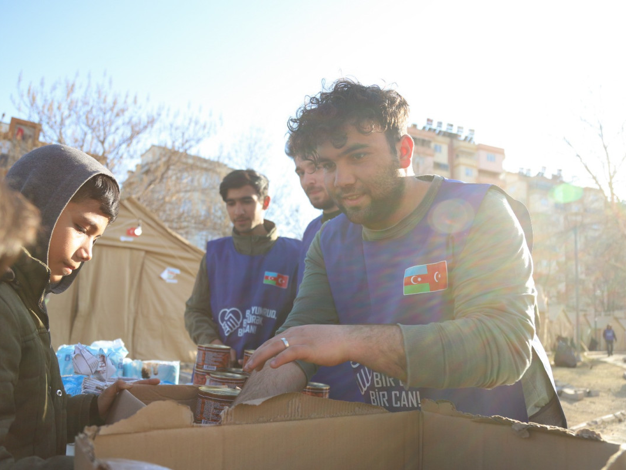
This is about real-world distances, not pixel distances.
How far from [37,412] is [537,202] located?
7624 centimetres

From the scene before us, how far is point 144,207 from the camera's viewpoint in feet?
36.0

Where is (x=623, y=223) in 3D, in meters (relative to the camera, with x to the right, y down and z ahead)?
(15.32, -0.57, 24.76)

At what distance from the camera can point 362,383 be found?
2140mm

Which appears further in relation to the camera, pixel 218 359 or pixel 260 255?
pixel 260 255

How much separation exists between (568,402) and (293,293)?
11.2 m

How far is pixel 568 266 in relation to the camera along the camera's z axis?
45452mm

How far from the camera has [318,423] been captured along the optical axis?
49.2 inches

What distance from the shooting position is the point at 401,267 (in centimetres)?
215

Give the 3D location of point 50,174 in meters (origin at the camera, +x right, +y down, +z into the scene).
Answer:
(-1.01, -0.23, 1.86)

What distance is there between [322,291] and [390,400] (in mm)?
758

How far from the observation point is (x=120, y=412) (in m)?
1.58

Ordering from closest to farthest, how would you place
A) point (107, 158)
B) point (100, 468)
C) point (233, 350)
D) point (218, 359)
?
point (100, 468) → point (218, 359) → point (233, 350) → point (107, 158)

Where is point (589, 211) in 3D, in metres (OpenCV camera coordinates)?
(16.21, -1.36, 29.35)

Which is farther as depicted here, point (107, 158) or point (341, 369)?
point (107, 158)

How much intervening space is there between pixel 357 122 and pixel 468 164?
6990cm

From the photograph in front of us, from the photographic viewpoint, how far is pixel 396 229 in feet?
7.39

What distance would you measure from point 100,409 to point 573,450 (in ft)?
5.03

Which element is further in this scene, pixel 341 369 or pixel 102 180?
pixel 341 369

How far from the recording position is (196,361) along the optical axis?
109 inches

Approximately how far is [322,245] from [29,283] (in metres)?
1.51

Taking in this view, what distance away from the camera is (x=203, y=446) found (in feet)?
3.53

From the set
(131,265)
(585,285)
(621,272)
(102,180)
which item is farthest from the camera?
(585,285)
